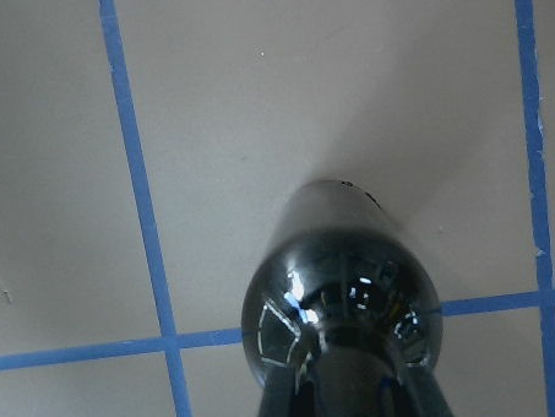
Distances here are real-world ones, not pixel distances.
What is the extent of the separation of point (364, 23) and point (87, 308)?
0.826 feet

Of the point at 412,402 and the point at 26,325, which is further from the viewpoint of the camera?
the point at 26,325

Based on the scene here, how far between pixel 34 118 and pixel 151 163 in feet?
0.25

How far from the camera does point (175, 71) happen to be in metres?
0.34

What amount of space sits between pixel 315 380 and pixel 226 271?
0.22 meters

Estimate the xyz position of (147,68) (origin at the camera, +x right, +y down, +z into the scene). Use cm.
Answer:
(-7.8, -8.5, 34.4)

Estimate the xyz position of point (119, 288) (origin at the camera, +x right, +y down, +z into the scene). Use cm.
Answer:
(-10.2, 5.2, 37.5)

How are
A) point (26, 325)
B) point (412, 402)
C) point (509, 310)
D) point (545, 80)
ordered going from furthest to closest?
1. point (26, 325)
2. point (509, 310)
3. point (545, 80)
4. point (412, 402)

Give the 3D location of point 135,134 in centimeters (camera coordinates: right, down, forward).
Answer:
(-8.7, -4.6, 35.3)

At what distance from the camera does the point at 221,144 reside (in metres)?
0.35

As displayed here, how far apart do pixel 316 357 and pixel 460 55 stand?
22.9 cm

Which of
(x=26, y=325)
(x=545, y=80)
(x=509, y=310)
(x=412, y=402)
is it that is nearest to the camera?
(x=412, y=402)

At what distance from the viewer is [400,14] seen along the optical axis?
32.1 cm

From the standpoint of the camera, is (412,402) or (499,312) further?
(499,312)

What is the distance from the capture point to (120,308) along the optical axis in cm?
37.7

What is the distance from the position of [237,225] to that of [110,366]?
0.13 m

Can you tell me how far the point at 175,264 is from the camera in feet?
1.20

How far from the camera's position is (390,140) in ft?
1.10

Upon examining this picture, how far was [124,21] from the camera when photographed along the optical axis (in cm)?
34.0

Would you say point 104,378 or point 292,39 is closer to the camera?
point 292,39

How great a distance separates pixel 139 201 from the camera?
36.2 centimetres

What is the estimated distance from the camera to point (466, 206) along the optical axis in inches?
13.31
